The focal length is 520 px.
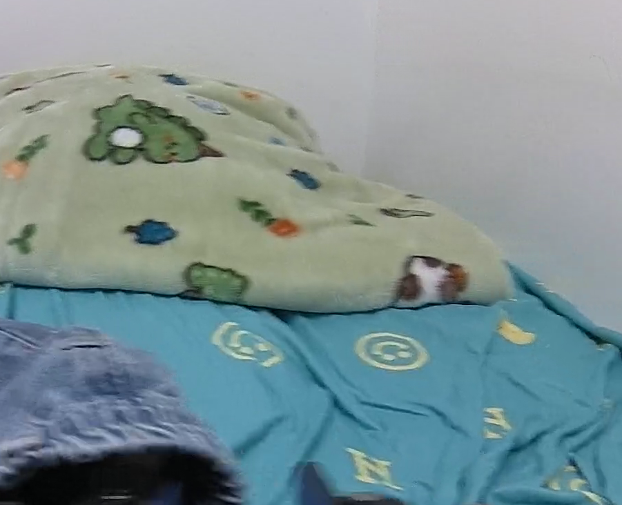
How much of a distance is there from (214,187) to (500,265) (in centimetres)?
39.6

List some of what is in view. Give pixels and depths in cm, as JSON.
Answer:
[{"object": "green cartoon-print blanket", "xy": [175, 184], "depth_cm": 64.3}, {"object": "teal bed sheet", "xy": [403, 405], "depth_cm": 44.5}]

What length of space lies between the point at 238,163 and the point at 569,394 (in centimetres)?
51.6

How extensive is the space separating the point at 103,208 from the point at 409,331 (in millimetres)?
391

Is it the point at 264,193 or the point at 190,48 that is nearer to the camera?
the point at 264,193

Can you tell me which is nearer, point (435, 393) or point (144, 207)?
point (435, 393)

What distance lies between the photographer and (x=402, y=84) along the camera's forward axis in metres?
1.204

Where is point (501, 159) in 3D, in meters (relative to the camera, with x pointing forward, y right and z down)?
(0.923, 0.362, -0.188)

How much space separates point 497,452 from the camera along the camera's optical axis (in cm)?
34.5

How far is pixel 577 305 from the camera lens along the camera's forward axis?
2.488ft

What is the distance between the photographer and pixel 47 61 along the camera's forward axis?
100.8 cm

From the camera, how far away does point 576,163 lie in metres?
0.755

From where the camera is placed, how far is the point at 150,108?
73.6 centimetres

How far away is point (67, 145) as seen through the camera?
2.089 feet

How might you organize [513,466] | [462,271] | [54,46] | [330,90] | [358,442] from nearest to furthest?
[513,466], [358,442], [462,271], [54,46], [330,90]

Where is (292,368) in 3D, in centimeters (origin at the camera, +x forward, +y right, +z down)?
(48.5, -1.7, 11.1)

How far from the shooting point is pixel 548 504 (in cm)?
32.0

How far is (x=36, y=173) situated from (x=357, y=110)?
0.930 metres
